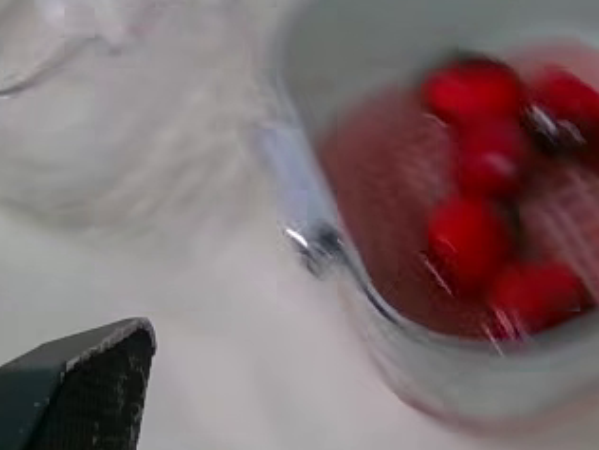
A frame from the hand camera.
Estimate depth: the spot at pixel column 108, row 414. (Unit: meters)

about 0.083 meters

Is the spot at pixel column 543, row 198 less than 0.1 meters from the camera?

no

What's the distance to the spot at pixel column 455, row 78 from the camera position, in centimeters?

about 26.1 centimeters

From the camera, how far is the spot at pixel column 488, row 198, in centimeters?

about 23.6 centimeters

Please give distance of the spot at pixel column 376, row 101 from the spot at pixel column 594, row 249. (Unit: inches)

about 3.8 inches

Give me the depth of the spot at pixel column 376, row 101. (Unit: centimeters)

about 27.7 centimeters

